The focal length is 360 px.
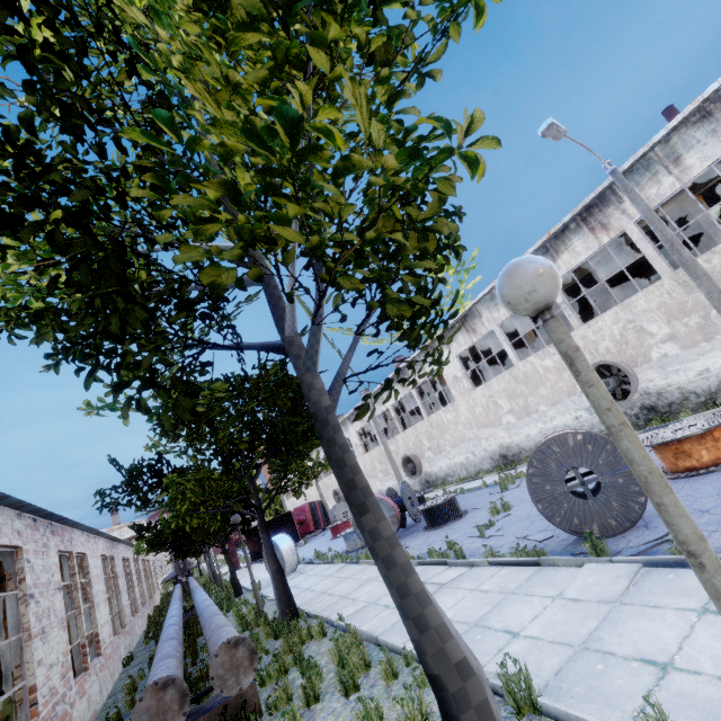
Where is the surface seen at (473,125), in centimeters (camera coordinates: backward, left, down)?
(-166, -52, -108)

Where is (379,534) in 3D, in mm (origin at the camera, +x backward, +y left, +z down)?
(-2750, -142, 1328)

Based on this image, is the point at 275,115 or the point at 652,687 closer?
the point at 275,115

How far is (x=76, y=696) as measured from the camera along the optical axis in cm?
853

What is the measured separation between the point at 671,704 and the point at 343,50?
18.6ft

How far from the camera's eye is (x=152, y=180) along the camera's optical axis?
2277 millimetres

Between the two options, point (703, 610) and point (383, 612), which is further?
point (383, 612)

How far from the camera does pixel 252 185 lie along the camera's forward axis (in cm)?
216

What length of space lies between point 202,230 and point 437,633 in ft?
10.2

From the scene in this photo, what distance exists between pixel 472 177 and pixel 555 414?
20782mm

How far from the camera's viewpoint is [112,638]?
43.9 ft

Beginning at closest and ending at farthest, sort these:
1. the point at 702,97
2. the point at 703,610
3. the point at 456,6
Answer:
the point at 456,6 → the point at 703,610 → the point at 702,97

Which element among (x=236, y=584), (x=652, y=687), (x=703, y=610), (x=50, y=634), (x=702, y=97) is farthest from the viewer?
(x=236, y=584)

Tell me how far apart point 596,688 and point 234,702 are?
17.9 feet

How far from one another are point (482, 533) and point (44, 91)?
1215 cm

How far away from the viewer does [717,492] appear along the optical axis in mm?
6906

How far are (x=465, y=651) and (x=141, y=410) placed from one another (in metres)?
3.61

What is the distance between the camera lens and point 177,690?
533cm

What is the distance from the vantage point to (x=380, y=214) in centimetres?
208

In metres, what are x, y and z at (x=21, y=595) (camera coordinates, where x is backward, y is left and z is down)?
(-7.14, 6.70, 4.65)

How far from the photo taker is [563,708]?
3.43 meters

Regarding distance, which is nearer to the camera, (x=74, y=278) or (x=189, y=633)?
(x=74, y=278)

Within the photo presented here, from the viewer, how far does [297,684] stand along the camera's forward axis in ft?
21.5
